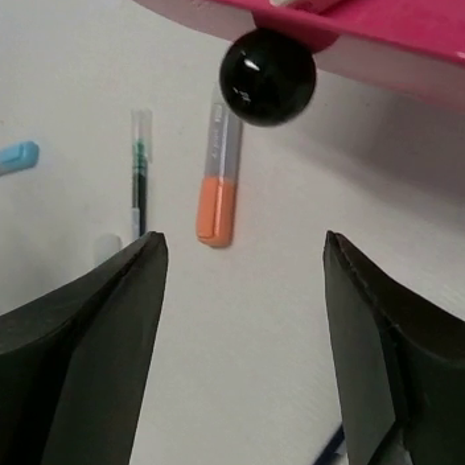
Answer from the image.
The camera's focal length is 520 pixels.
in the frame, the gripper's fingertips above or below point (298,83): Below.
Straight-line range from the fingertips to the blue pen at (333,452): 7.5 inches.
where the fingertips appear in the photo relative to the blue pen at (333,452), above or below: Above.
